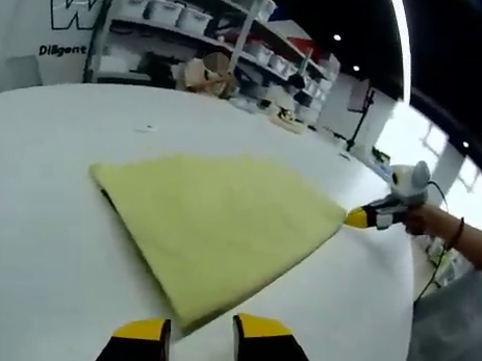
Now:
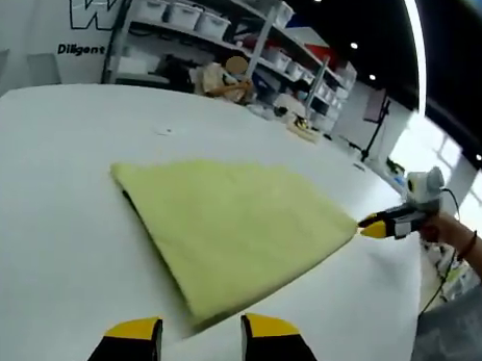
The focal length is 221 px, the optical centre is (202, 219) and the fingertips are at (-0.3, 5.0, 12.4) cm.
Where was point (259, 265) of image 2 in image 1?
[246, 261]
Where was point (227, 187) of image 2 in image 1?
[211, 183]
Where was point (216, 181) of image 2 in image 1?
[197, 176]
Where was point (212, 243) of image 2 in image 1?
[196, 241]
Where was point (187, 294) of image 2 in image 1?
[171, 295]
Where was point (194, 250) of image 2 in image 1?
[176, 248]
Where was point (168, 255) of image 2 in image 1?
[150, 255]
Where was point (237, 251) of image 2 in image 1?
[223, 247]
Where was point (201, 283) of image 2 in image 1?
[186, 283]
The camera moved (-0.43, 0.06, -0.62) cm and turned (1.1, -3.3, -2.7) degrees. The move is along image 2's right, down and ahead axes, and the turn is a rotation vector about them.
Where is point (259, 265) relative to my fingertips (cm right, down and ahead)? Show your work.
In image 1: (246, 261)
Lens distortion: small
Corrected for the turn = (246, 261) rotated by (-1.1, 3.3, 2.7) degrees = (257, 268)
Disparity in y = 268 - 265 = 3 px, too small to triangulate
Depth by eye ≈ 21.0 cm
Right of the camera ≈ 5.6 cm
Down from the camera ≈ 4.6 cm
Offset = (right, down, depth) - fingertips = (5.6, 4.6, 21.0) - (-0.3, 5.0, 12.4) = (5.9, -0.4, 8.6) cm
Between the fingers? no
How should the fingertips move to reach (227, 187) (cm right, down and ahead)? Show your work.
In image 1: (211, 183)
Lens distortion: small
Corrected for the turn = (211, 183) rotated by (-1.1, 3.3, 2.7) degrees = (225, 188)
Disparity in x = 225 - 227 = -2 px, too small to triangulate
Depth by eye ≈ 30.1 cm
Right of the camera = (x - centre x) * depth / focal length = (227 - 202) * 30.1 / 221 = 3.4 cm
Down from the camera = (y - centre y) * depth / focal length = (187 - 219) * 30.1 / 221 = -4.4 cm
Offset = (right, down, depth) - fingertips = (3.4, -4.4, 30.1) - (-0.3, 5.0, 12.4) = (3.7, -9.4, 17.7) cm
Between the fingers? no
